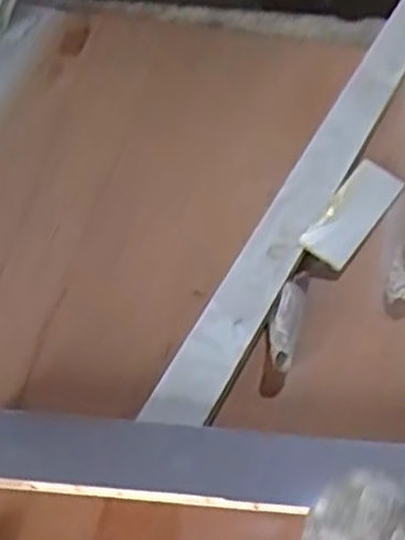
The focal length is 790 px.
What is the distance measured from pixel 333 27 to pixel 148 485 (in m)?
0.812

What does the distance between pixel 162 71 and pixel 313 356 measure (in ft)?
1.738

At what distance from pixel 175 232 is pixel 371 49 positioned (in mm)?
470

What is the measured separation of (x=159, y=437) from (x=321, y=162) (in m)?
0.502

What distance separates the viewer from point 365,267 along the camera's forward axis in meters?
0.955

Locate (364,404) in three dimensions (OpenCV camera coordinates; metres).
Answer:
(0.177, 0.145, 0.841)

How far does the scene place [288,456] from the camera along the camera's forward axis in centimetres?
74.6

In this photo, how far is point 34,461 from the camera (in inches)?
29.75

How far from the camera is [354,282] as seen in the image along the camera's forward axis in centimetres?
94.5

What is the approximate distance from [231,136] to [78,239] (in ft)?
0.807

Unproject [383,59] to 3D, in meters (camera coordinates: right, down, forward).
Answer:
(0.276, -0.314, 1.240)

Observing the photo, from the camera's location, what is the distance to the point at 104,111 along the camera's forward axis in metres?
1.140

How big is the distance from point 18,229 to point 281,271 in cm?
32.6

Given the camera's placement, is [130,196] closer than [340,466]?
No

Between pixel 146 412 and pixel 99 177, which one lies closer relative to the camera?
pixel 146 412

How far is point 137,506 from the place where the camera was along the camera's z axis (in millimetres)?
747

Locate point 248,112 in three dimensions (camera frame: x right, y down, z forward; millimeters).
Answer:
(66, -208, 1123)

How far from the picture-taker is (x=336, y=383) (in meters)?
0.859

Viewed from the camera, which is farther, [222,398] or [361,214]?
[361,214]

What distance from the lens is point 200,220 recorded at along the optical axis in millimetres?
1021

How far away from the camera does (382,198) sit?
1.046 metres

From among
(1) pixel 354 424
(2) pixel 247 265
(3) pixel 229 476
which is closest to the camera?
(3) pixel 229 476

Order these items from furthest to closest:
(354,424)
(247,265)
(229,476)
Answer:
(247,265), (354,424), (229,476)
